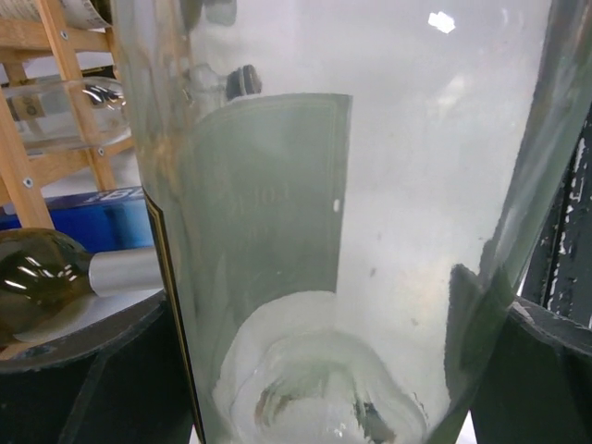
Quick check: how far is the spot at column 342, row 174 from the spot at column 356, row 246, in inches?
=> around 0.5 inches
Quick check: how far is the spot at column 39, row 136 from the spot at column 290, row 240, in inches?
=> around 16.0 inches
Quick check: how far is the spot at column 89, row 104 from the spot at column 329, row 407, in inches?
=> around 15.2 inches
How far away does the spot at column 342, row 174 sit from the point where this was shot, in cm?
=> around 6.8 centimeters
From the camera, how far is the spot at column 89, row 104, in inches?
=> around 15.0 inches
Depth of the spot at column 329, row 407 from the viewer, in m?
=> around 0.078 meters
